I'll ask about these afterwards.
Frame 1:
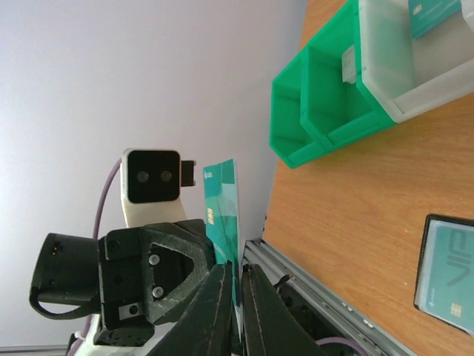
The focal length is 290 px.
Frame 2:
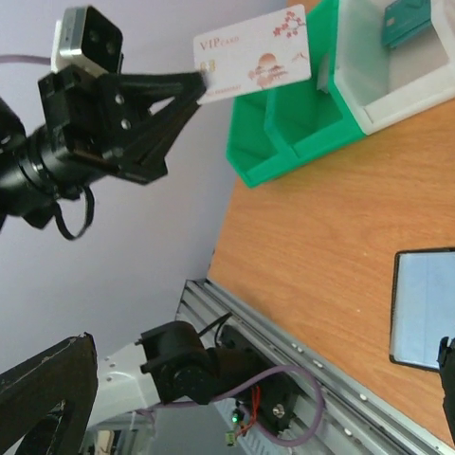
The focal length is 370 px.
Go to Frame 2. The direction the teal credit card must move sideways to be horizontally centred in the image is left.
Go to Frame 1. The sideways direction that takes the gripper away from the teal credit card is left.
